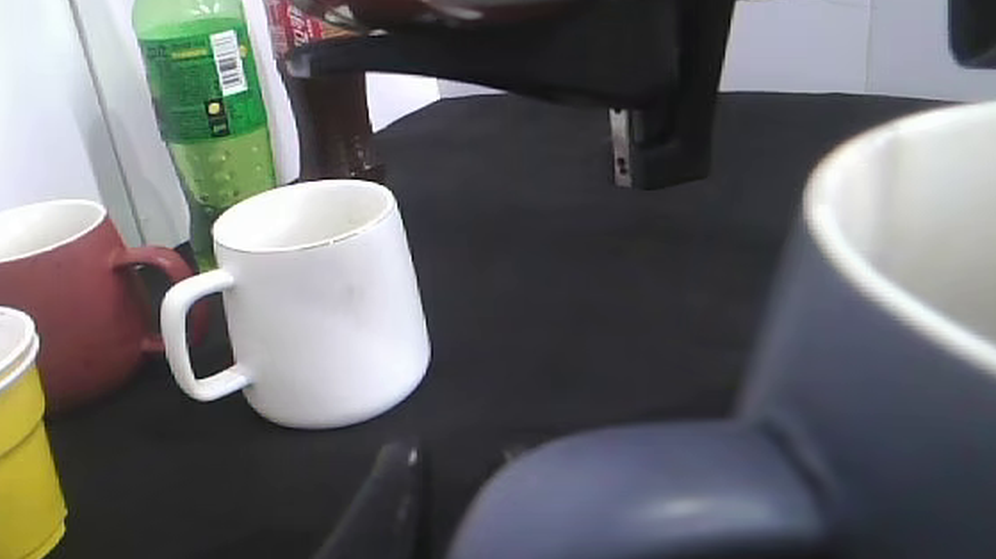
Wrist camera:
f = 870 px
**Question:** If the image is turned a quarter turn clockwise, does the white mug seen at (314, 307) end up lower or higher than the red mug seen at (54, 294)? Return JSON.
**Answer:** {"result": "lower"}

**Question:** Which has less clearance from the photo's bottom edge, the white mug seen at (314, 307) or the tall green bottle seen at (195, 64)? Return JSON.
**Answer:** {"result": "the white mug"}

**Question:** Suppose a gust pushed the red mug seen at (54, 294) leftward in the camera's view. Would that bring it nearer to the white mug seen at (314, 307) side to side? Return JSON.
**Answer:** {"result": "no"}

